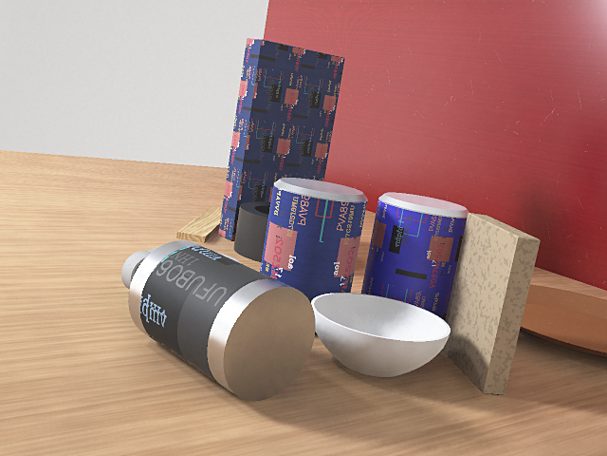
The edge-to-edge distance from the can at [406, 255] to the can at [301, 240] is 0.5 inches.
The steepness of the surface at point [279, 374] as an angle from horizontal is 90°.
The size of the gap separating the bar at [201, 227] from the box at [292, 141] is 0.2 inches.
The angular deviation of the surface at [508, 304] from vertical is 1°.
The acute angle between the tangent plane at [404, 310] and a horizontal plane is 79°.
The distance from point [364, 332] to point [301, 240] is 3.3 inches.
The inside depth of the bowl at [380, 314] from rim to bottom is 1.3 inches.
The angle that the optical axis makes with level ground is 10°.
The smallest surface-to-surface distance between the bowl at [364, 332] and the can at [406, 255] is 0.2 inches.
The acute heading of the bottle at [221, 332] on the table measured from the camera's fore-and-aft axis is 45°.
